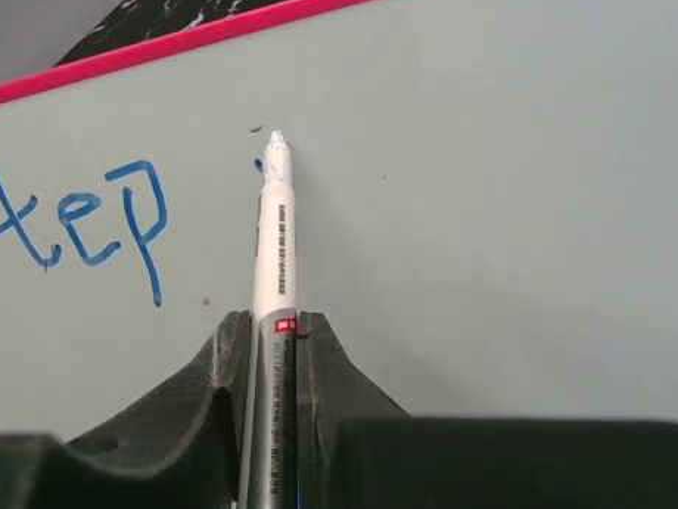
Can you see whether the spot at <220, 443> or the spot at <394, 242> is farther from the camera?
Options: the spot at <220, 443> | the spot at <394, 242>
the spot at <394, 242>
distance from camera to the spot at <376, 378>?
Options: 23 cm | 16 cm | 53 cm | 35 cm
23 cm
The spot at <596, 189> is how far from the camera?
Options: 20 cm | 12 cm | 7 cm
20 cm
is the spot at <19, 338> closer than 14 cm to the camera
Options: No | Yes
No
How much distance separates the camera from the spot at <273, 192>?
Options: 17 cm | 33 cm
17 cm
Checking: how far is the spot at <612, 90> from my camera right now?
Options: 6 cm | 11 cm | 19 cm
19 cm
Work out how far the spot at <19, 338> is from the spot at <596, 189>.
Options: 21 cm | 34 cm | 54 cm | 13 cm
21 cm
